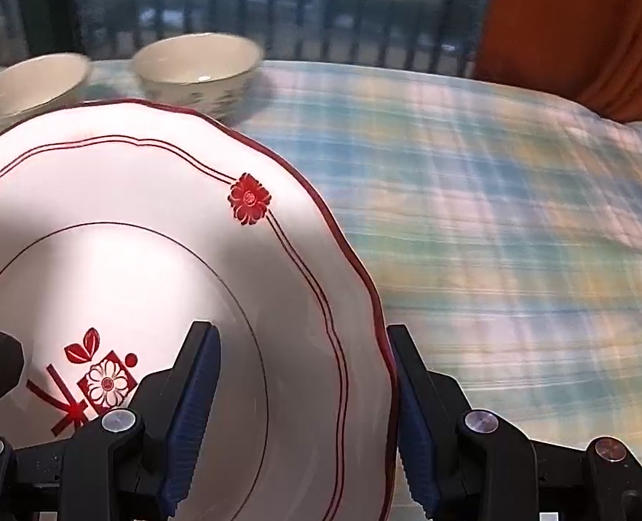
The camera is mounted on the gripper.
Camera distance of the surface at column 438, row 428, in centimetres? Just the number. 7.9
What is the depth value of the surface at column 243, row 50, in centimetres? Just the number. 39.5
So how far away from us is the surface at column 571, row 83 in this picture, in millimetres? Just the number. 502
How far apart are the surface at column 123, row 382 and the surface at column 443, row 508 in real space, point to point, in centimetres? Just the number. 9.3
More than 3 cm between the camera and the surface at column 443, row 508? Yes.
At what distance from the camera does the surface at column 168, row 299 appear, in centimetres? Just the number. 12.3
